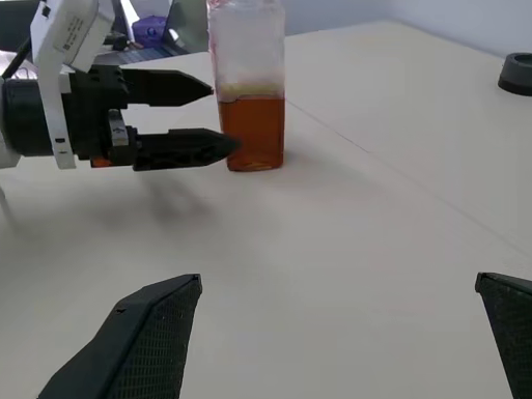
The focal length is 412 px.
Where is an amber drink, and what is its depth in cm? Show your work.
Pixel: (251, 130)
Edge pixels: (216, 85), (284, 85)
Span in the image = 284 - 216 = 68 px
Physical span ~ 5.3 cm
Distance from the camera = focal length * physical span / span in the image = 412 * 5.3 / 68 = 32.1 cm
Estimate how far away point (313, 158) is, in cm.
38.4
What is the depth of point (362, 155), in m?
0.390
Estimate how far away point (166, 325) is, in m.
0.080
